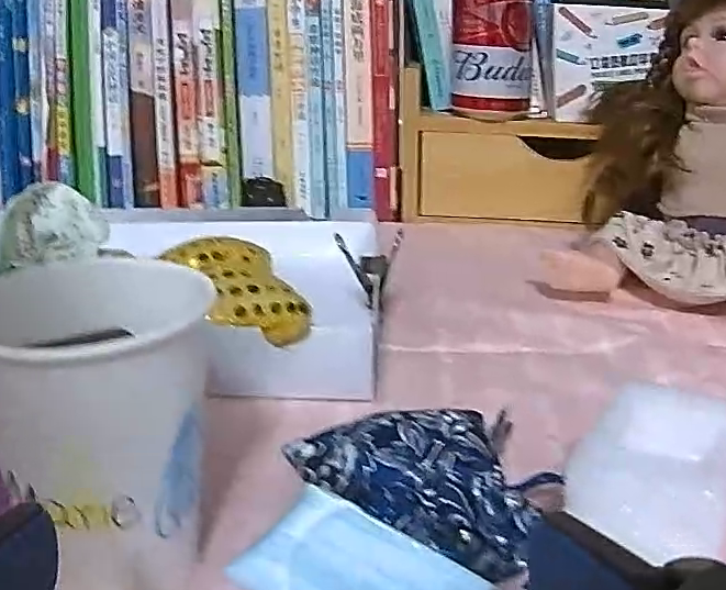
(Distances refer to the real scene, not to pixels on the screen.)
The vector from pixel (146, 214) to pixel (84, 443) has a length of 38.3 centimeters.
The vector from pixel (69, 535) to pixel (502, 168) has a length of 50.6 centimeters.
The vector from pixel (703, 325) to pixel (323, 190) has a length of 36.3 centimeters.
